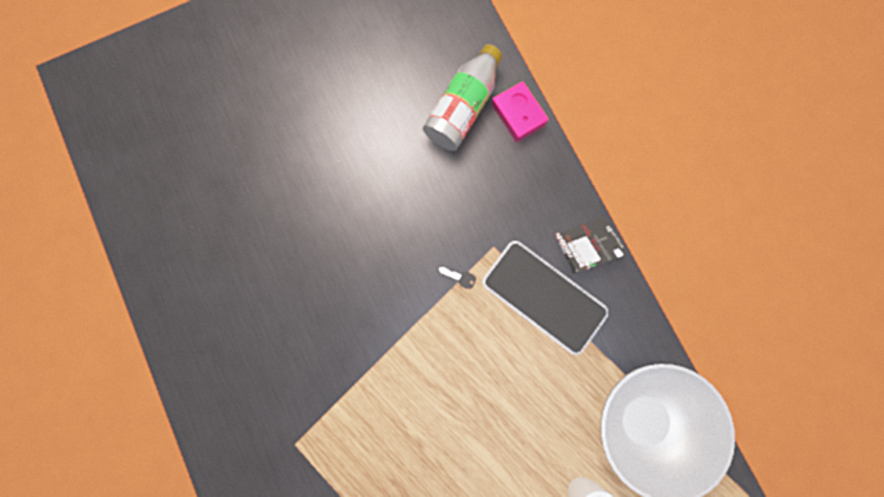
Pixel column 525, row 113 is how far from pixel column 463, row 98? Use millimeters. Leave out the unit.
94

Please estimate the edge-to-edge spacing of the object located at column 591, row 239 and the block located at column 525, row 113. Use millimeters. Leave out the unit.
142

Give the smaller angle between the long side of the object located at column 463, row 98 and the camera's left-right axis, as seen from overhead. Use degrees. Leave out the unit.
59

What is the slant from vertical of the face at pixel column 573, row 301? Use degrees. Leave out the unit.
90

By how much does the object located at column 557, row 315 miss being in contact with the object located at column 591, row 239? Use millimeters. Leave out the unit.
11

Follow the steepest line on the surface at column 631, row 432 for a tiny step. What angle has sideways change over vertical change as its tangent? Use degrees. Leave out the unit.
88

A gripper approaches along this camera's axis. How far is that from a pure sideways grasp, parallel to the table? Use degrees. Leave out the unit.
81

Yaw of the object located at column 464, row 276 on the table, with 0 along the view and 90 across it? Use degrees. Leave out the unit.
66

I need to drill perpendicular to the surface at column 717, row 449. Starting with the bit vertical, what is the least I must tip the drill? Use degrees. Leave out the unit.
72

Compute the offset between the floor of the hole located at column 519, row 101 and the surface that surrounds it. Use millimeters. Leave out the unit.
6

